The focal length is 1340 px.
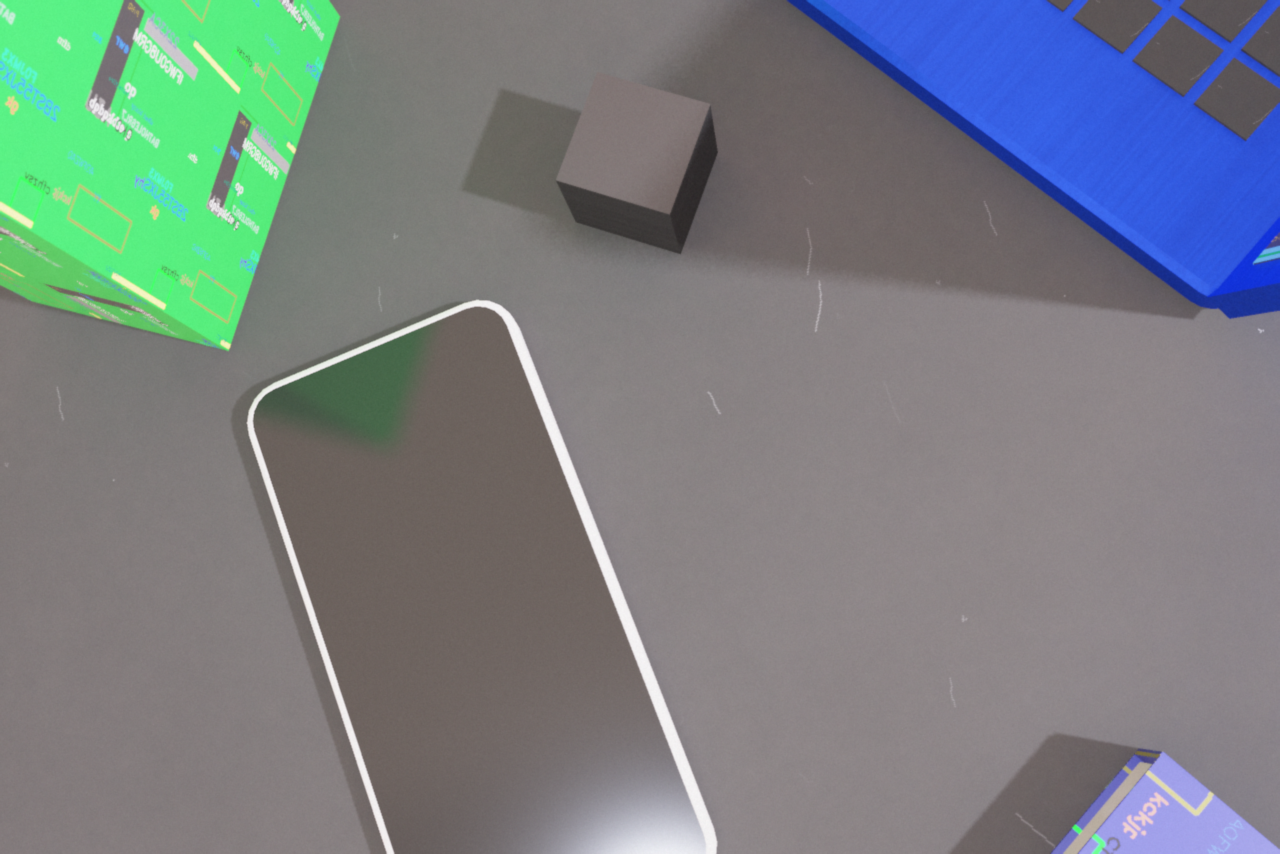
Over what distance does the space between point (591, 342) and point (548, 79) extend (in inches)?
3.07

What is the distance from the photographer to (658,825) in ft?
1.07

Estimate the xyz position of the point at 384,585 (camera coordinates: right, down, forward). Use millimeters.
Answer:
(-66, 41, 345)

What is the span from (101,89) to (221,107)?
0.05 metres

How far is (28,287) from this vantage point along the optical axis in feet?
1.17

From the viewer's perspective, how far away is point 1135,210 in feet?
1.11

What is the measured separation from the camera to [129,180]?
12.04 inches

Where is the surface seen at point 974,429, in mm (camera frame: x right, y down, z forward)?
(86, 1, 343)

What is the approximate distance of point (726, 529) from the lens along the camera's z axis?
1.134 ft

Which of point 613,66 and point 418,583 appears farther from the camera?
point 613,66

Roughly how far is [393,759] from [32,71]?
0.18m

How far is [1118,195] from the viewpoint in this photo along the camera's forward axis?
1.111 feet

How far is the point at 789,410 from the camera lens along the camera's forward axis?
13.78 inches

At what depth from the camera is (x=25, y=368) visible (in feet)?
1.24

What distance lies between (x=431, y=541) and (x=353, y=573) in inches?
0.86

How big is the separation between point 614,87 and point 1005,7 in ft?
0.35

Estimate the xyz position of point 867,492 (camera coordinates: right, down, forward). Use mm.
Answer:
(58, 17, 343)

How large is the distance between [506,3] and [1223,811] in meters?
0.28

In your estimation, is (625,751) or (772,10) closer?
(625,751)

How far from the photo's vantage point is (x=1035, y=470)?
0.34 meters
